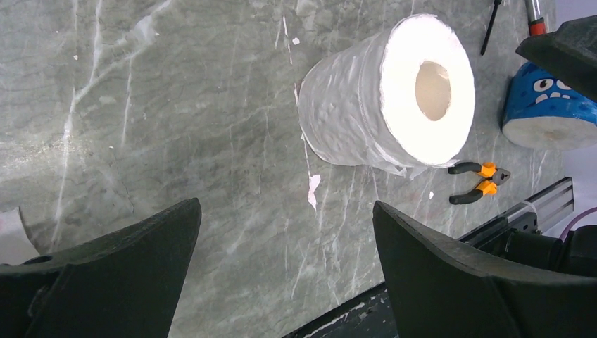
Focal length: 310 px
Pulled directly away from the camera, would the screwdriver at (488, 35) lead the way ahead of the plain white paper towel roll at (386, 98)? yes
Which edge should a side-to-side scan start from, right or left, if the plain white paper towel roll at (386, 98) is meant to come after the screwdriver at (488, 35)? right
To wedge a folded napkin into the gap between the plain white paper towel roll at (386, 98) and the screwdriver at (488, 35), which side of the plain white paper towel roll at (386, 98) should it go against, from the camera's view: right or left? right
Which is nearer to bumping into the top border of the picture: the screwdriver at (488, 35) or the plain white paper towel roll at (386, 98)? the screwdriver
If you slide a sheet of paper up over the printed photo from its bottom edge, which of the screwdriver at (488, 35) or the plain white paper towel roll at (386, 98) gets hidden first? the plain white paper towel roll
